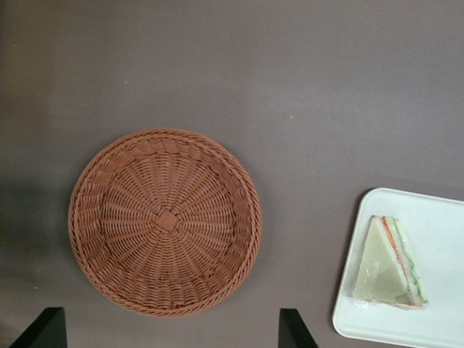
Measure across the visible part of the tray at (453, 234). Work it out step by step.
Actual size ≈ 26.5 cm
Edge pixels: (414, 346), (437, 198)
Size in the image = sqrt((437 - 414)^2 + (346 - 198)^2) = 150 px
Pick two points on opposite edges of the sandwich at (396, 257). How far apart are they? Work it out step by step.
Actual size ≈ 12.6 cm
Edge pixels: (389, 303), (402, 228)
Size in the image = sqrt((402 - 389)^2 + (303 - 228)^2) = 76 px
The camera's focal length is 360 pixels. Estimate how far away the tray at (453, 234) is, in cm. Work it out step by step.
Depth = focal length * actual size / size in the image = 360 * 26.5 / 150 = 63.6 cm
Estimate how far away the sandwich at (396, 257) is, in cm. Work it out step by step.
Depth = focal length * actual size / size in the image = 360 * 12.6 / 76 = 59.7 cm
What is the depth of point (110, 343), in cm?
64.3
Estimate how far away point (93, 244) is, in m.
0.584
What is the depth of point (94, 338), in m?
0.641
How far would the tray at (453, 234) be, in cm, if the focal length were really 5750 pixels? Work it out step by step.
Depth = focal length * actual size / size in the image = 5750 * 26.5 / 150 = 1015.8 cm
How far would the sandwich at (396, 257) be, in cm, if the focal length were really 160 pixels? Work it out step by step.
Depth = focal length * actual size / size in the image = 160 * 12.6 / 76 = 26.5 cm
